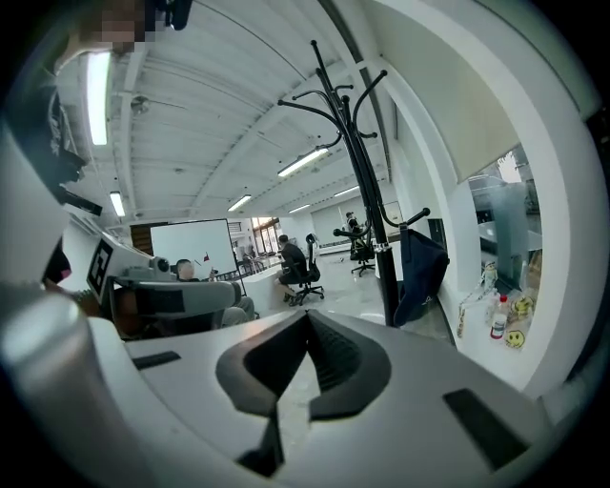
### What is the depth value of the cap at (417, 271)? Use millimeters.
288 mm.

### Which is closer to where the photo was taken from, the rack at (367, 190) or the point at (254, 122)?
The rack at (367, 190) is closer.

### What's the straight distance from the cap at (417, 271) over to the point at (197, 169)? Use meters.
About 3.546 m apart.

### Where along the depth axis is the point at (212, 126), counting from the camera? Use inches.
Maybe 59.7 in.

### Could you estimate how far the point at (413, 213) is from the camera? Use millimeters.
2197 mm from the camera.

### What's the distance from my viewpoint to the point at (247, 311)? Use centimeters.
Approximately 153.7 cm.

